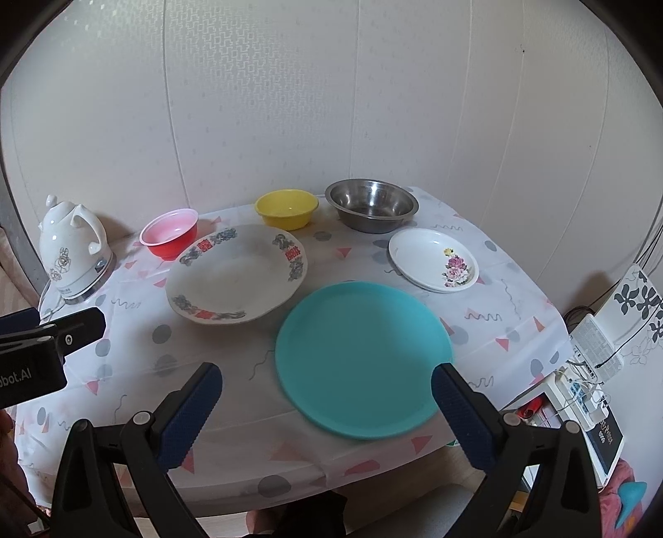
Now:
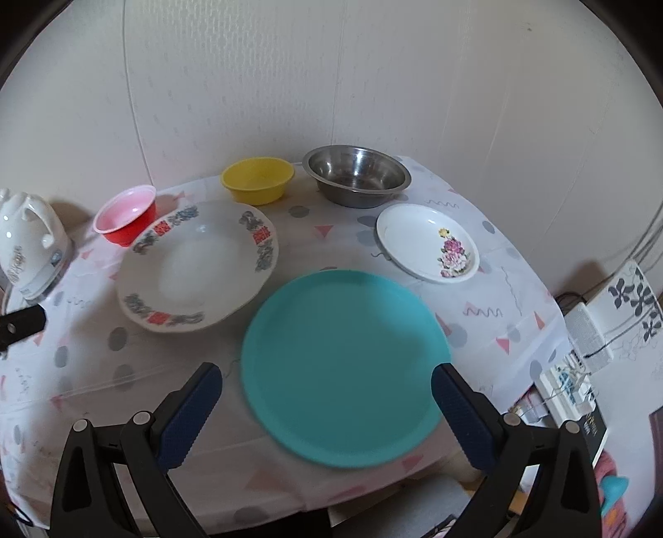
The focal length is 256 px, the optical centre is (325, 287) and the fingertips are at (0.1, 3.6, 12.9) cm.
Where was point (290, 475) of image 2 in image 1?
[312, 446]
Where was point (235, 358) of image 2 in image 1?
[270, 349]
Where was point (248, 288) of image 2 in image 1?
[282, 293]
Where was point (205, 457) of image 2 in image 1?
[235, 430]
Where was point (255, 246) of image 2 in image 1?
[287, 261]
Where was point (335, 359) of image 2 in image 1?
[353, 352]
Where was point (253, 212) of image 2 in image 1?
[285, 235]
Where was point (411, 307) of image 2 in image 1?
[418, 313]
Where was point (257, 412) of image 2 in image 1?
[287, 391]
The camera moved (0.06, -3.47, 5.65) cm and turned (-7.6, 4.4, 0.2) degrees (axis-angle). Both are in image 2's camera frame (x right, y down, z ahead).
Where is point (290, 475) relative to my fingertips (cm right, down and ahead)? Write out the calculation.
Match in image 1: (312, 446)
Lens distortion: too large to triangulate
Estimated depth ≈ 17.1 cm
Right of the camera ≈ -2.9 cm
Down from the camera ≈ 15.8 cm
From the fingertips = (right, down, depth) − fingertips = (-2.9, 15.8, 17.1) − (0.1, 3.6, 12.9) = (-3.0, 12.2, 4.2) cm
Would the fingertips close on that exact spot? no
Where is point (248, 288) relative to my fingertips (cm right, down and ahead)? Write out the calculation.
Match in image 1: (282, 293)
Lens distortion: small
Without the rotation = (282, 293) rotated by (7.6, -4.4, -0.2) degrees = (261, 259)
Shift in y = 259 − 288 = -29 px
Pixels from centre = 259 − 287 = -28 px
Depth = (focal length × move down − pixels from centre × move ahead) / shift = (256 × (-3.47) − (-28) × 5.65) / (-29) = (-888.32 − (-158.2)) / (-29) = -730.12 / (-29) = 25.2 cm
Right of the camera = (x − centre x) × depth / focal length = (248 − 325) × 25.2 / 256 = -7.6 cm
Down from the camera = (y − centre y) × depth / focal length = (288 − 287) × 25.2 / 256 = 0.1 cm
From the fingertips = (right, down, depth) − fingertips = (-7.6, 0.1, 25.2) − (0.1, 3.6, 12.9) = (-7.7, -3.5, 12.3) cm
Would the fingertips close on that exact spot? no
